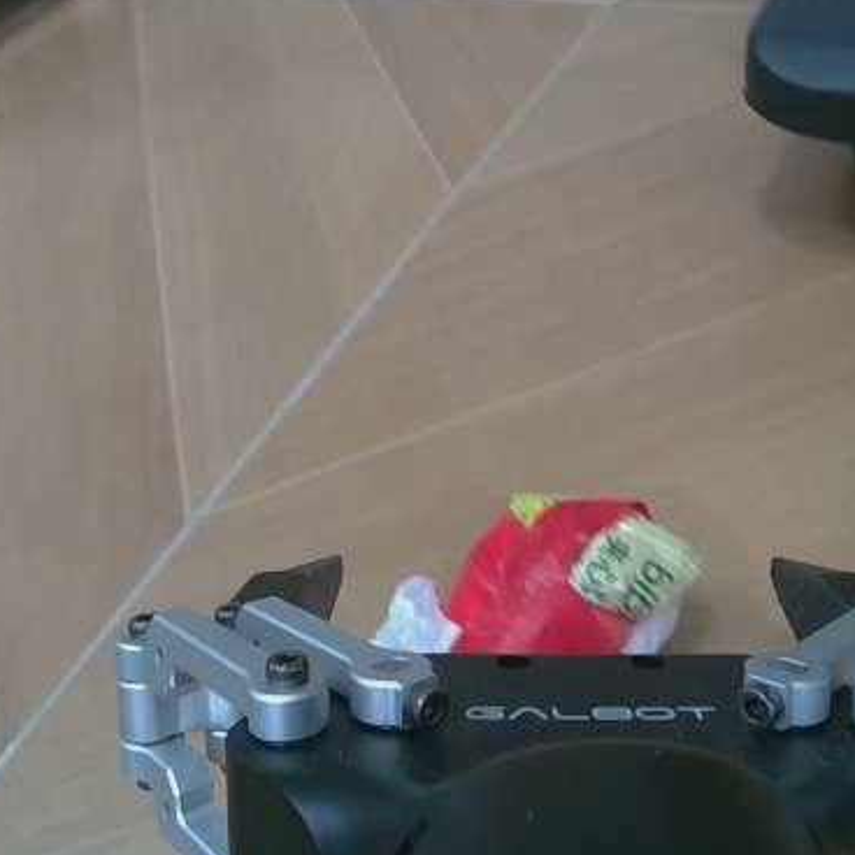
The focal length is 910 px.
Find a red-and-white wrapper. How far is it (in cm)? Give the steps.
Pixel: (549, 579)
Edge pixels: (458, 573), (700, 573)
Size in the image = 700 - 458 = 242 px
Real size ≈ 6.0 cm
Distance = focal length * real size / size in the image = 910 * 6.0 / 242 = 22.6 cm
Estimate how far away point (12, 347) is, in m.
0.400
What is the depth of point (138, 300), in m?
0.410
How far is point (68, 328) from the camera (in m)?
0.404
